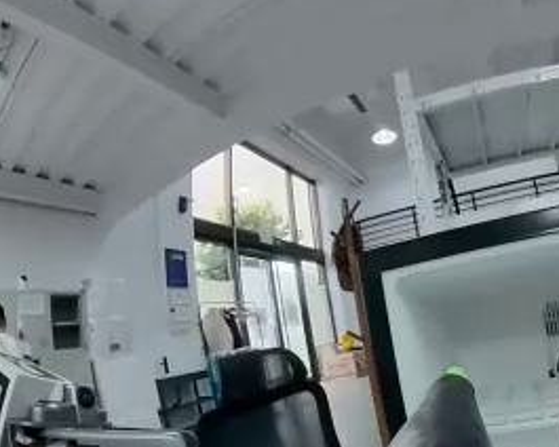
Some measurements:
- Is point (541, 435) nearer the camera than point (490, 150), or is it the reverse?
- Closer: point (541, 435)
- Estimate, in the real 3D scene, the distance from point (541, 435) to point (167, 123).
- Roughly 271 cm in a straight line.
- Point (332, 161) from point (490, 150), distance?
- The distance is about 537 cm.
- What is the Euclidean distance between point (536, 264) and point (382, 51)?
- I get 187 cm.
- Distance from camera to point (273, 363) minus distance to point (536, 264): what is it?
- Estimated 84 cm.
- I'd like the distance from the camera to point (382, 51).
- Around 175 cm.
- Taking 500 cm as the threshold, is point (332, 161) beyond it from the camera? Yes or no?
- yes
